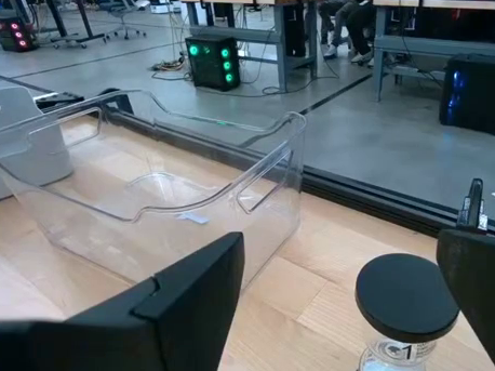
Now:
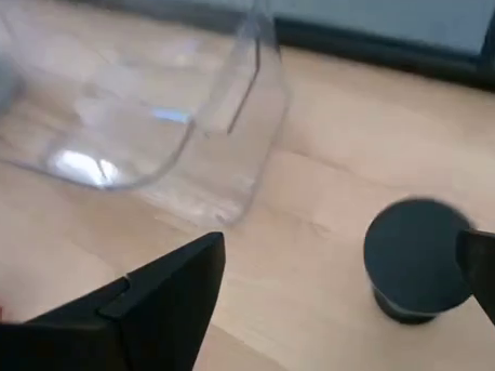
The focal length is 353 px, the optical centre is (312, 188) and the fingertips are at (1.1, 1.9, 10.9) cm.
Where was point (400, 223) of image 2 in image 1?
[386, 271]
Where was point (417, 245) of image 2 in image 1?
[397, 286]
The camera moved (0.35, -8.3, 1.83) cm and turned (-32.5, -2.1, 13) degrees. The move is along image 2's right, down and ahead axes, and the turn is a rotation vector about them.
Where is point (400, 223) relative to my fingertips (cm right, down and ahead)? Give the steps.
Same point in image 1: (386, 271)
Lens distortion: small
With the camera's turn undone = (386, 271) rotated by (32.5, 2.1, -13) degrees = (397, 44)
Shift in y = 44 - 223 = -179 px
Pixels from centre = 44 - 188 = -144 px
Depth = (focal length * move down - pixels from centre * move ahead) / shift = (353 * (-8.3) - (-144) * 1.83) / (-179) = (-2929.9 - (-263.52)) / (-179) = -2666.38 / (-179) = 14.9 cm
Right of the camera = (x - centre x) * depth / focal length = (400 - 312) * 14.9 / 353 = 3.7 cm
Down from the camera = (y - centre y) * depth / focal length = (223 - 188) * 14.9 / 353 = 1.5 cm
From the fingertips = (right, down, depth) - fingertips = (3.7, 1.5, 14.9) - (1.1, 1.9, 10.9) = (2.6, -0.4, 4.0) cm
Between the fingers? no
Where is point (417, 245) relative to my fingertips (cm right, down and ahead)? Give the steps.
Same point in image 1: (397, 286)
Lens distortion: small
With the camera's turn undone = (397, 286) rotated by (32.5, 2.1, -13) degrees = (410, 57)
Shift in y = 57 - 245 = -188 px
Pixels from centre = 57 - 188 = -131 px
Depth = (focal length * move down - pixels from centre * move ahead) / shift = (353 * (-8.3) - (-131) * 1.83) / (-188) = (-2929.9 - (-239.73)) / (-188) = -2690.17 / (-188) = 14.3 cm
Right of the camera = (x - centre x) * depth / focal length = (417 - 312) * 14.3 / 353 = 4.3 cm
Down from the camera = (y - centre y) * depth / focal length = (245 - 188) * 14.3 / 353 = 2.3 cm
From the fingertips = (right, down, depth) - fingertips = (4.3, 2.3, 14.3) - (1.1, 1.9, 10.9) = (3.2, 0.4, 3.4) cm
Between the fingers? no
